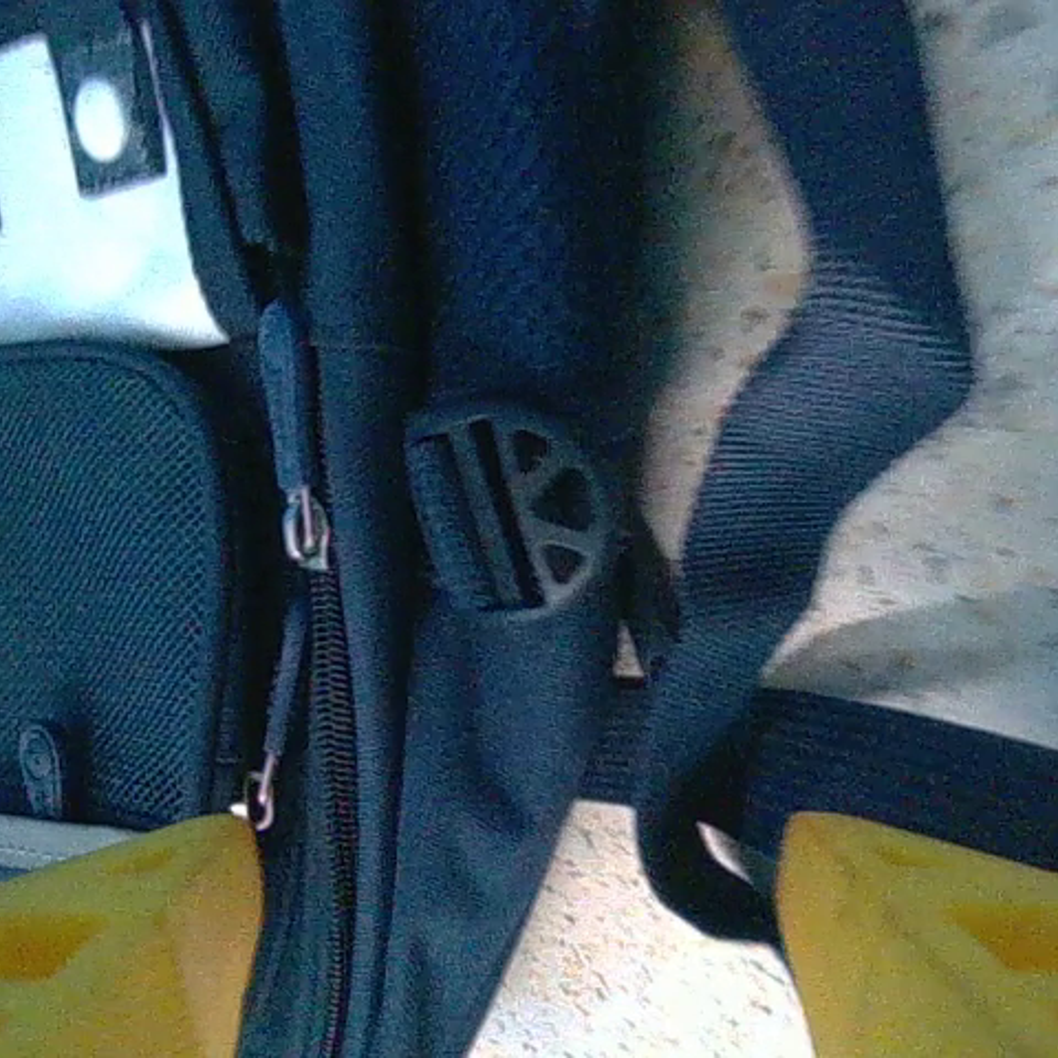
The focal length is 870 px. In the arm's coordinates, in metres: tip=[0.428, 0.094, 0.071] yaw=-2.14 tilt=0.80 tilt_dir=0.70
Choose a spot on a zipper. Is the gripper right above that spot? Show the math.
Zipper: pixel (309, 640)
Where the gripper would land: (717, 734)
Error right in the picture ≈ -0.067 m
Error up in the picture ≈ 0.003 m
Picture right, in the arm's axes = (cos(yaw), sin(yaw)) = (cos(-2.14), sin(-2.14)) = (-0.539, -0.842)
Picture up, in the arm's axes = (-sin(yaw), cos(yaw)) = (0.842, -0.539)
Move = error right · picture right + error up · picture up = -0.067 · (-0.539, -0.842) + 0.003 · (0.842, -0.539) = (0.039, 0.055) m
Goal = tip + move = (0.428, 0.094) + (0.039, 0.055) = (0.467, 0.149) m
Length of the move = √(0.039² + 0.055²) = 0.067 m
Lined up (within 0.02 m)? 0.067 ≥ 0.02, so no
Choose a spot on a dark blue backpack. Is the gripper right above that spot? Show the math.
Dark blue backpack: pixel (437, 265)
Where the gripper would land: (717, 734)
Error right in the picture ≈ -0.041 m
Error up in the picture ≈ 0.064 m
Picture right, in the arm's axes = (cos(yaw), sin(yaw)) = (cos(-2.14), sin(-2.14)) = (-0.539, -0.842)
Picture up, in the arm's axes = (-sin(yaw), cos(yaw)) = (0.842, -0.539)
Move = error right · picture right + error up · picture up = -0.041 · (-0.539, -0.842) + 0.064 · (0.842, -0.539) = (0.076, 0.000) m
Goal = tip + move = (0.428, 0.094) + (0.076, 0.000) = (0.504, 0.094) m
Length of the move = √(0.076² + 0.000²) = 0.076 m
Lined up (within 0.02 m)? 0.076 ≥ 0.02, so no
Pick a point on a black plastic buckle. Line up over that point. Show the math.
Black plastic buckle: pixel (514, 519)
Where the gripper would land: (717, 734)
Error right in the picture ≈ -0.022 m
Error up in the picture ≈ 0.030 m
Picture right, in the arm's axes = (cos(yaw), sin(yaw)) = (cos(-2.14), sin(-2.14)) = (-0.539, -0.842)
Picture up, in the arm's axes = (-sin(yaw), cos(yaw)) = (0.842, -0.539)
Move = error right · picture right + error up · picture up = -0.022 · (-0.539, -0.842) + 0.030 · (0.842, -0.539) = (0.037, 0.002) m
Goal = tip + move = (0.428, 0.094) + (0.037, 0.002) = (0.465, 0.096) m
Length of the move = √(0.037² + 0.002²) = 0.037 m
Lined up before the move (within 0.02 m)? 0.037 ≥ 0.02, so no
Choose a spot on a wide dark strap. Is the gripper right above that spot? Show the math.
Wide dark strap: pixel (834, 397)
Where the gripper would land: (717, 734)
Error right in the picture ≈ 0.010 m
Error up in the picture ≈ 0.047 m
Picture right, in the arm's axes = (cos(yaw), sin(yaw)) = (cos(-2.14), sin(-2.14)) = (-0.539, -0.842)
Picture up, in the arm's axes = (-sin(yaw), cos(yaw)) = (0.842, -0.539)
Move = error right · picture right + error up · picture up = 0.010 · (-0.539, -0.842) + 0.047 · (0.842, -0.539) = (0.034, -0.034) m
Goal = tip + move = (0.428, 0.094) + (0.034, -0.034) = (0.462, 0.060) m
Length of the move = √(0.034² + (-0.034)²) = 0.048 m
Lined up (within 0.02 m)? 0.048 ≥ 0.02, so no
